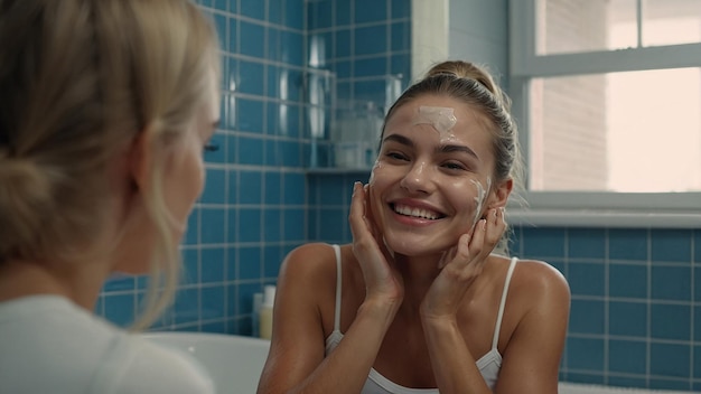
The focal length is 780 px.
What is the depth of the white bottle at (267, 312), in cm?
236.5
